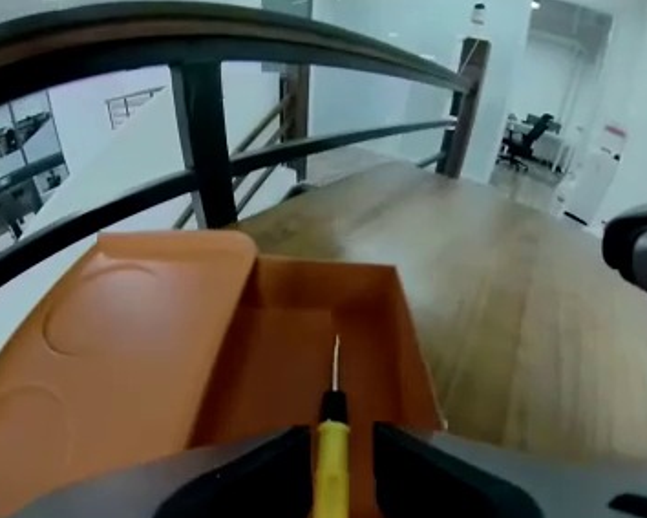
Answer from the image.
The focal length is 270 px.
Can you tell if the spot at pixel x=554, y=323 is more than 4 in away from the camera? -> yes
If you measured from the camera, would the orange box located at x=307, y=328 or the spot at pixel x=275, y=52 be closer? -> the orange box located at x=307, y=328
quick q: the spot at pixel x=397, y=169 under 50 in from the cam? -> yes
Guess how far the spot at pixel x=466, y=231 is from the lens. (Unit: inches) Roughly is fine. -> 14 in
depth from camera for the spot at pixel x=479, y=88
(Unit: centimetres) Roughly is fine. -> 121 cm
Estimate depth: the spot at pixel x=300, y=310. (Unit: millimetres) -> 221 mm
